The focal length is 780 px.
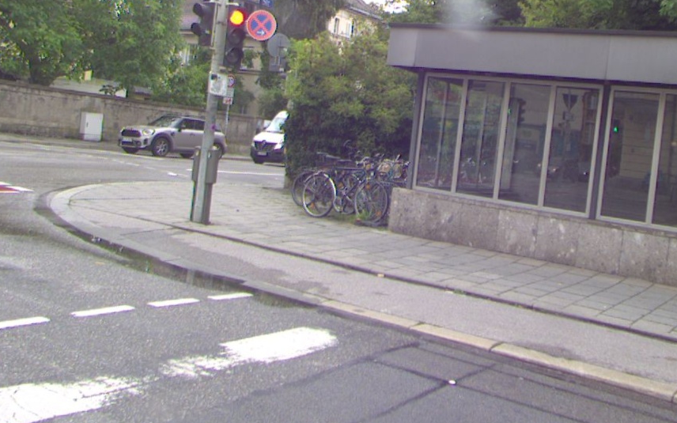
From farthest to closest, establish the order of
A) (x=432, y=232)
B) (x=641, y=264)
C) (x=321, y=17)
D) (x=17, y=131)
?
1. (x=321, y=17)
2. (x=17, y=131)
3. (x=432, y=232)
4. (x=641, y=264)

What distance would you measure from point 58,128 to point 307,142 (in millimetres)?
16423

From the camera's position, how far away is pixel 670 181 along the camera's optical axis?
1326 cm

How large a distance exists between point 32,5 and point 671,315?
29.0 metres

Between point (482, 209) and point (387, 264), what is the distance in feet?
7.72

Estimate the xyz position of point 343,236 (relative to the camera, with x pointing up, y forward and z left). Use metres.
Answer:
(-0.34, 11.26, -0.09)

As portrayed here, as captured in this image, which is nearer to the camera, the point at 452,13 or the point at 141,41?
the point at 452,13

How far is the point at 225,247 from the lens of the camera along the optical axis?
9.75 m

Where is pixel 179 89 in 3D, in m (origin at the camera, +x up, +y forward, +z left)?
(5.56, 37.27, 7.38)

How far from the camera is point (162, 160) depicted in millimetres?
26241

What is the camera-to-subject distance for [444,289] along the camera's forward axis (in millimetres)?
8426

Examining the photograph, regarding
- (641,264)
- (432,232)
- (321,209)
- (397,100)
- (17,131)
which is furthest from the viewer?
(17,131)

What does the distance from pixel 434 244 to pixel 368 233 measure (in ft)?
3.54

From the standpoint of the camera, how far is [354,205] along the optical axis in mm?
12196

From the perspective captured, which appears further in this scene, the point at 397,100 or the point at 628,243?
the point at 397,100

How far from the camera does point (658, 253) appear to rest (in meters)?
9.66

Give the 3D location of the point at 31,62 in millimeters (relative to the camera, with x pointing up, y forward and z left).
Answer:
(5903, 32634, 12365)

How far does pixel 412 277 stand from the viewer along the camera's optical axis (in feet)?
28.7

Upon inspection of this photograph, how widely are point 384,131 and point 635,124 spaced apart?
5.48 m

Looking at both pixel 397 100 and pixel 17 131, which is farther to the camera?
pixel 17 131

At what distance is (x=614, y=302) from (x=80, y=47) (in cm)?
2927

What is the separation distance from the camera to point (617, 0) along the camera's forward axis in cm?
1216

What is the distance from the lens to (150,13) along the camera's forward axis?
31.7 m
